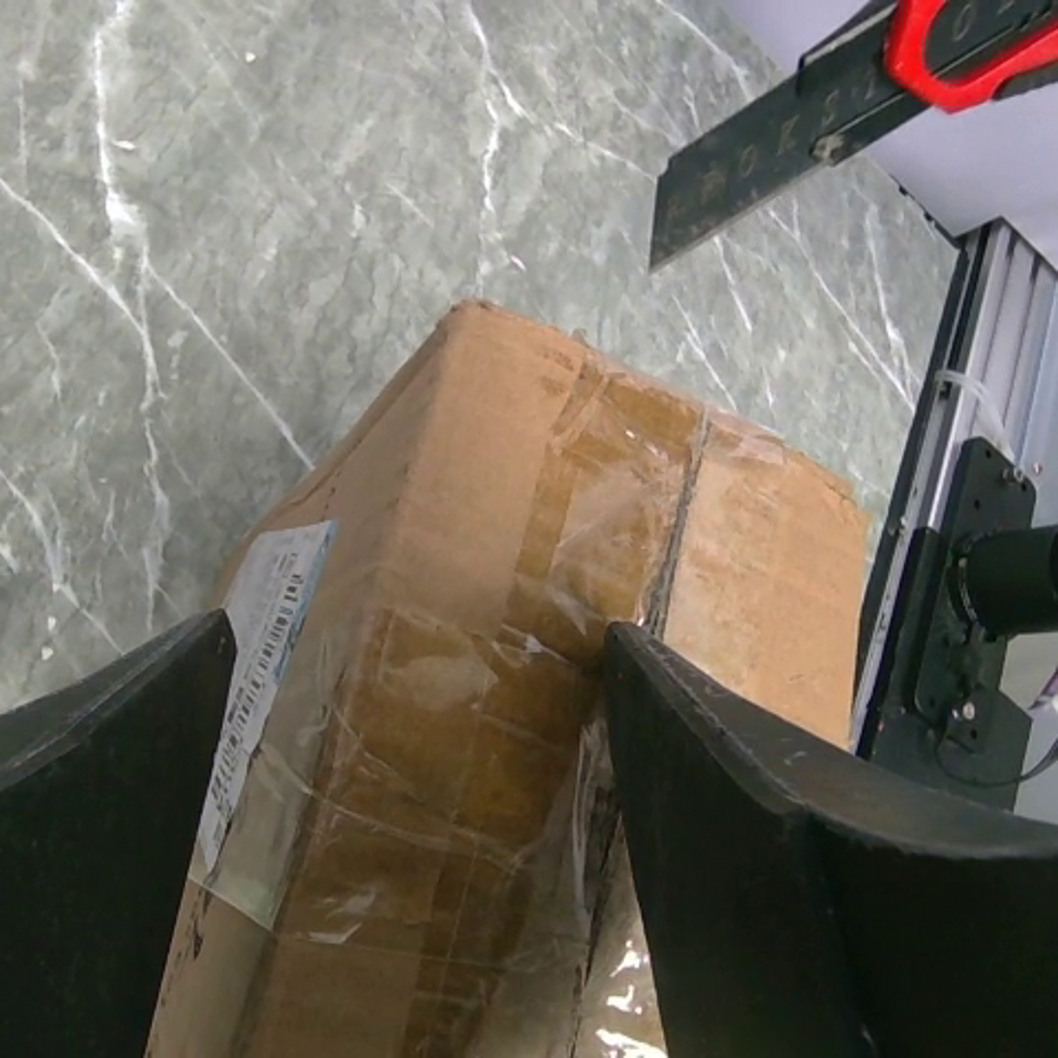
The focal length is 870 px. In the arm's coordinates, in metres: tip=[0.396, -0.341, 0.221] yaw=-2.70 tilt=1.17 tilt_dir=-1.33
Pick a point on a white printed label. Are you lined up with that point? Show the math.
White printed label: at (285, 585)
Where the gripper would land if lowered vertically: (412, 636)
Offset right in the image ≈ -0.013 m
Offset up in the image ≈ 0.015 m
Image right, in the arm's axes = (cos(yaw), sin(yaw)) = (cos(-2.70), sin(-2.70)) = (-0.904, -0.427)
Image up, in the arm's axes = (-sin(yaw), cos(yaw)) = (0.427, -0.904)
Move = offset right * image right + offset up * image up = -0.013 * (-0.904, -0.427) + 0.015 * (0.427, -0.904) = (0.018, -0.008) m
Target = tip + move = (0.396, -0.341) + (0.018, -0.008) = (0.414, -0.349) m
Distance to move = sqrt(0.018^2 + (-0.008)^2) = 0.01970 m
Lined up (within 0.02 m)? 0.01970 < 0.02, so yes
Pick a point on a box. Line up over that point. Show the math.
Box: at (393, 902)
Where the gripper would land if lowered vertically: (412, 636)
Offset right in the image ≈ -0.008 m
Offset up in the image ≈ -0.040 m
Image right, in the arm's axes = (cos(yaw), sin(yaw)) = (cos(-2.70), sin(-2.70)) = (-0.904, -0.427)
Image up, in the arm's axes = (-sin(yaw), cos(yaw)) = (0.427, -0.904)
Move = offset right * image right + offset up * image up = -0.008 * (-0.904, -0.427) + (-0.040) * (0.427, -0.904) = (-0.010, 0.040) m
Target = tip + move = (0.396, -0.341) + (-0.010, 0.040) = (0.386, -0.301) m
Distance to move = sqrt((-0.010)^2 + 0.040^2) = 0.041 m
Lined up already (within 0.02 m)? 0.041 >= 0.02, so no
